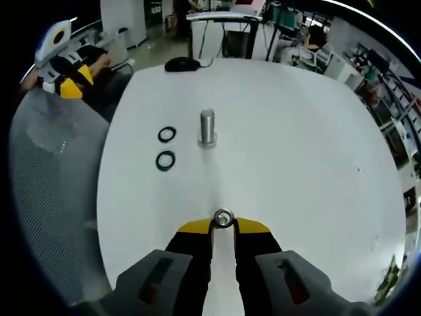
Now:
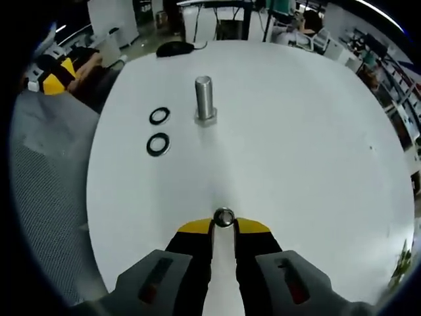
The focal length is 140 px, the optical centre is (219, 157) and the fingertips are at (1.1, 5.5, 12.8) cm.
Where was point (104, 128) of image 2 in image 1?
[114, 138]
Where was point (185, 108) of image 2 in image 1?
[190, 129]
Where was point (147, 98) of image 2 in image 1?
[155, 115]
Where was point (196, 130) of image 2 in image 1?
[199, 151]
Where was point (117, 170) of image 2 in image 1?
[127, 179]
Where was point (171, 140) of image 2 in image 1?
[177, 158]
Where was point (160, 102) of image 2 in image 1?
[167, 120]
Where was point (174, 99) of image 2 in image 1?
[180, 118]
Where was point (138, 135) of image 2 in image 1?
[147, 150]
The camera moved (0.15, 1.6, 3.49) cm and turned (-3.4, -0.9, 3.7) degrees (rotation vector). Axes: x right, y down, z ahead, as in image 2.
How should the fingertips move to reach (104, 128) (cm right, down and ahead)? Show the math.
Match in image 1: (114, 138)
Lens distortion: too large to triangulate
Estimated depth: about 19.1 cm
Right of the camera: about -21.8 cm
Down from the camera: about -5.4 cm
Offset = (right, down, depth) - fingertips = (-21.8, -5.4, 19.1) - (1.1, 5.5, 12.8) = (-22.9, -10.9, 6.3) cm
Is that point where the fingertips would close? no
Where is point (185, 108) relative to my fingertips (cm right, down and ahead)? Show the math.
Match in image 1: (190, 129)
Lens distortion: too large to triangulate
Estimated depth: about 20.3 cm
Right of the camera: about -5.3 cm
Down from the camera: about -7.5 cm
Offset = (right, down, depth) - fingertips = (-5.3, -7.5, 20.3) - (1.1, 5.5, 12.8) = (-6.4, -13.0, 7.5) cm
Is that point where the fingertips would close? no
